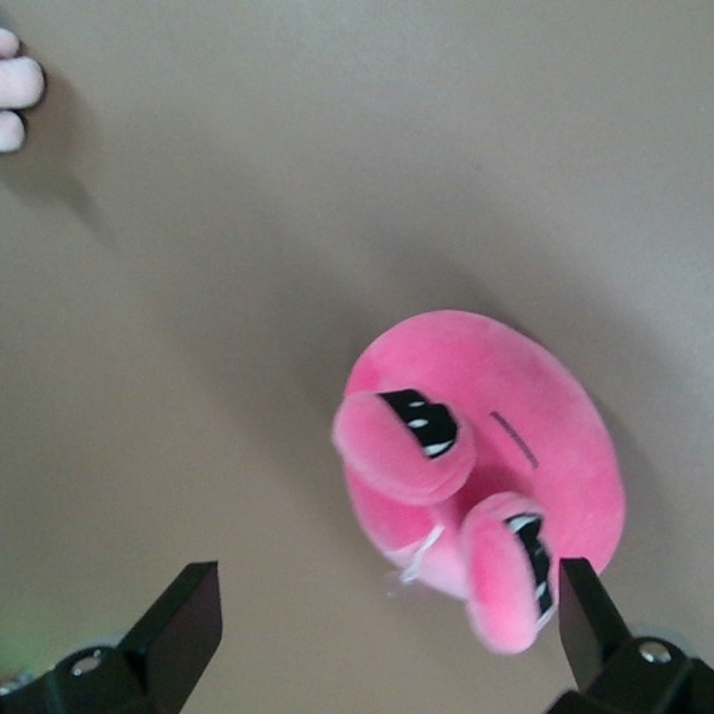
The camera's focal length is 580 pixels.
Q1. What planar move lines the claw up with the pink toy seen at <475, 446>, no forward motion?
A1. Right 3.4 centimetres, up 0.6 centimetres.

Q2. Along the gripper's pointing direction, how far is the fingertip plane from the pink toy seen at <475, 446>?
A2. 10.7 centimetres.

